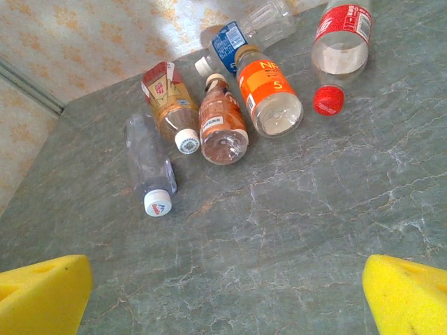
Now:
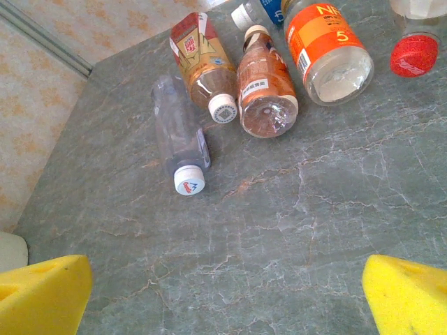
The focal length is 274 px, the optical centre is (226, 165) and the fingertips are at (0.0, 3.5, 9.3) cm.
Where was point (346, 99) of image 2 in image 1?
[286, 132]
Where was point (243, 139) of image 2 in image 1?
[205, 167]
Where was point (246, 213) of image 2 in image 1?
[207, 229]
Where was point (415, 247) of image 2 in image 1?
[336, 243]
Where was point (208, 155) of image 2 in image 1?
[175, 182]
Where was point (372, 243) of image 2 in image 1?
[307, 244]
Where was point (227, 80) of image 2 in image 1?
[191, 118]
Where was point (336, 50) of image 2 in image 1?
[274, 95]
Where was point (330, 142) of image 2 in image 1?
[275, 166]
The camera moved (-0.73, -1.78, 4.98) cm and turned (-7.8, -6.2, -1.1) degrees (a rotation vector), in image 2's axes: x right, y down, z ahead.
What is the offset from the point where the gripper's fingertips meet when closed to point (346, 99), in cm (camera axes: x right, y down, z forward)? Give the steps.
In image 1: (286, 132)
Lens distortion: small
Without the rotation = (286, 132) rotated by (7.8, 6.2, 1.1) degrees = (321, 93)
Parallax in x = 321 − 346 = -25 px
Pixels from centre = 321 − 226 = 95 px
Depth = (focal length × move right − pixels from centre × move ahead) / parallax = (274 × (-0.73) − 95 × 4.98) / (-25) = (-200.02 − 473.1) / (-25) = -673.12 / (-25) = 26.9 cm
Right of the camera = (x − centre x) × depth / focal length = (346 − 226) × 26.9 / 274 = 11.8 cm
Down from the camera = (y − centre y) × depth / focal length = (99 − 165) × 26.9 / 274 = -6.5 cm
From the fingertips = (right, down, depth) − fingertips = (11.8, -6.5, 26.9) − (0.0, 3.5, 9.3) = (11.8, -10.0, 17.6) cm
Is that point where the fingertips would close? no
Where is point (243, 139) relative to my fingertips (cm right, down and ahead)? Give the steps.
In image 1: (205, 167)
Lens distortion: small
Without the rotation = (205, 167) rotated by (7.8, 6.2, 1.1) degrees = (235, 129)
Parallax in y = 129 − 139 = -10 px
Pixels from centre = 129 − 165 = -36 px
Depth = (focal length × move down − pixels from centre × move ahead) / parallax = (274 × (-1.78) − (-36) × 4.98) / (-10) = (-487.72 − (-179.28)) / (-10) = -308.44 / (-10) = 30.8 cm
Right of the camera = (x − centre x) × depth / focal length = (243 − 226) × 30.8 / 274 = 1.9 cm
Down from the camera = (y − centre y) × depth / focal length = (139 − 165) × 30.8 / 274 = -2.9 cm
From the fingertips = (right, down, depth) − fingertips = (1.9, -2.9, 30.8) − (0.0, 3.5, 9.3) = (1.9, -6.4, 21.5) cm
Is that point where the fingertips would close? no
